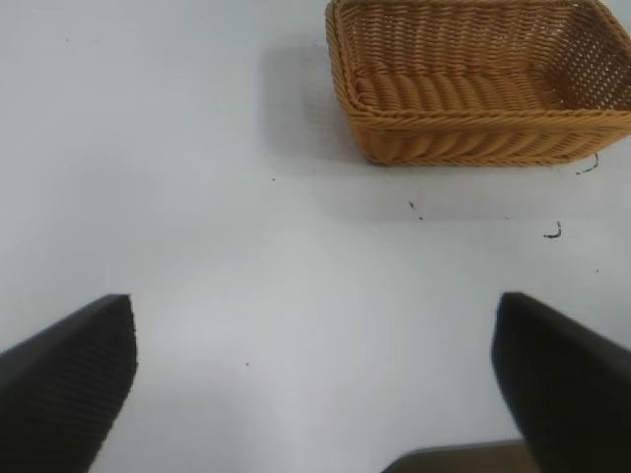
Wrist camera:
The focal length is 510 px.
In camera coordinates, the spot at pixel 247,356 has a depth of 301 millimetres.
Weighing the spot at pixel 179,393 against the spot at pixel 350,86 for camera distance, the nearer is the spot at pixel 179,393.
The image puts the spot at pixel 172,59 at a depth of 457 millimetres.
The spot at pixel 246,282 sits 330 millimetres from the camera.
